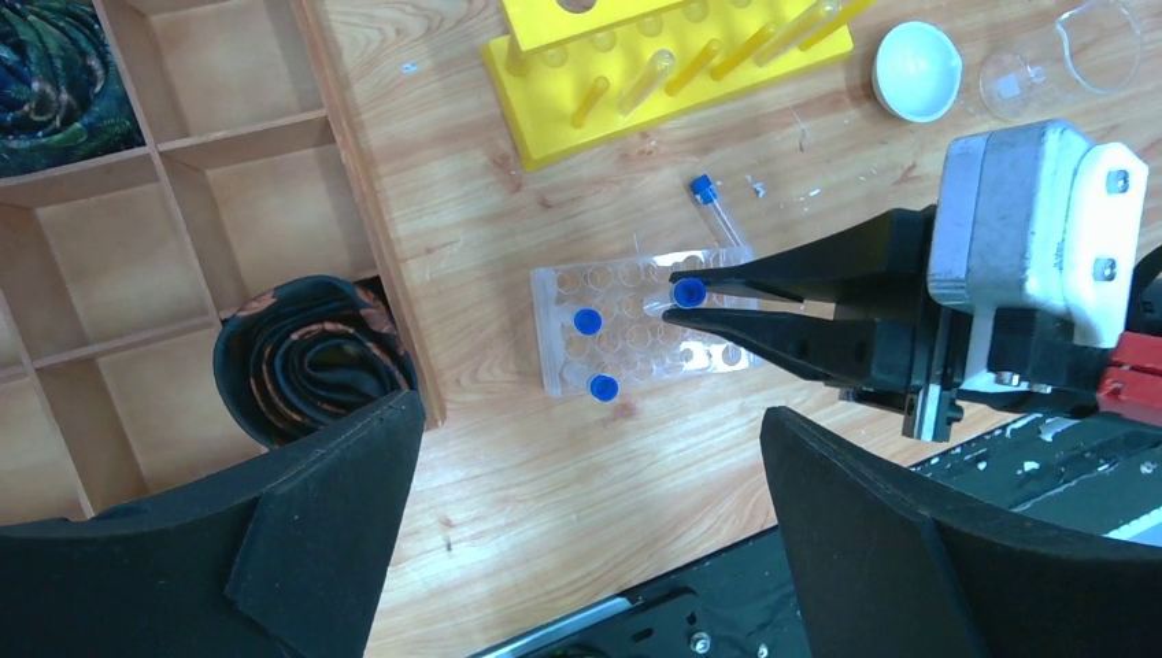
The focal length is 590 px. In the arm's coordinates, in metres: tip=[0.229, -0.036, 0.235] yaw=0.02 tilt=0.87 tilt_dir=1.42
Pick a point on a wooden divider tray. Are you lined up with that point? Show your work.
Wooden divider tray: at (155, 232)
Where the gripper would land if lowered straight down: (524, 357)
Offset right in the picture ≈ -0.205 m
Offset up in the picture ≈ 0.068 m
Picture right, in the arm's axes = (cos(yaw), sin(yaw)) = (cos(0.02), sin(0.02)) = (1.000, 0.020)
Picture up, in the arm's axes = (-sin(yaw), cos(yaw)) = (-0.020, 1.000)
Move = offset right × picture right + offset up × picture up = -0.205 × (1.000, 0.020) + 0.068 × (-0.020, 1.000) = (-0.206, 0.064) m
Goal = tip + move = (0.229, -0.036) + (-0.206, 0.064) = (0.023, 0.028) m
Length of the move = √((-0.206)² + 0.064²) = 0.216 m
Lined up (within 0.02 m)? 0.216 ≥ 0.02, so no
